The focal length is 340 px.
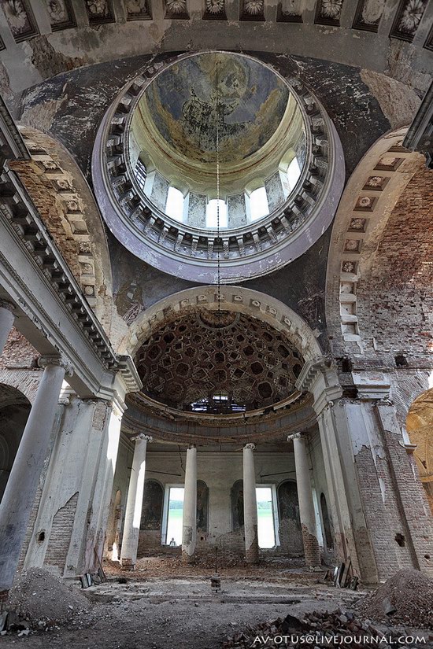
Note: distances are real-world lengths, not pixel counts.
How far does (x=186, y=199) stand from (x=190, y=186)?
0.89 metres

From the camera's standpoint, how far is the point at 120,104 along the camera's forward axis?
28.3ft

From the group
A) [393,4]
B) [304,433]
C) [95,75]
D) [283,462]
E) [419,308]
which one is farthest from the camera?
[283,462]

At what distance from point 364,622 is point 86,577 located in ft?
20.5

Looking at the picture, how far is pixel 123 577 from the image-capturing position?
33.0 ft

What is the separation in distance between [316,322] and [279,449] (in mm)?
9771

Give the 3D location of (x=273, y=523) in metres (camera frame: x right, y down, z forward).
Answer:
(2.85, 9.95, 17.20)

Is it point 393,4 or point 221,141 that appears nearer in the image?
point 393,4

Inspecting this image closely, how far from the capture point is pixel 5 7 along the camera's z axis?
3.58 metres

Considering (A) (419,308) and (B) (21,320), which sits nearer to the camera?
(B) (21,320)

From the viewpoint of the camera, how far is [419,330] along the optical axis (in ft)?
35.0

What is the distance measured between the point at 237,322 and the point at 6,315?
10.5 m

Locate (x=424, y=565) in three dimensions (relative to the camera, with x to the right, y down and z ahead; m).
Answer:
(4.74, 5.48, 7.84)

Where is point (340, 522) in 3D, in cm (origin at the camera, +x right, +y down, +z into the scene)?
(325, 519, 902)

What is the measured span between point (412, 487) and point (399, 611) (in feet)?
13.9

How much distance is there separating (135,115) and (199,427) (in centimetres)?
1399

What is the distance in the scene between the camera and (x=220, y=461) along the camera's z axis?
61.3ft

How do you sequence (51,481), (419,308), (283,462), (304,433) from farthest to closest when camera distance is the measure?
(283,462), (304,433), (419,308), (51,481)

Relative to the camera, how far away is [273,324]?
12367mm

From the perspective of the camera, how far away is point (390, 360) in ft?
34.1

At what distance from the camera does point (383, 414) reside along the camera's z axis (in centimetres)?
953

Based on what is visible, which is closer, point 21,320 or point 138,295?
point 21,320

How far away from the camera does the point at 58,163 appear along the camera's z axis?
834 cm
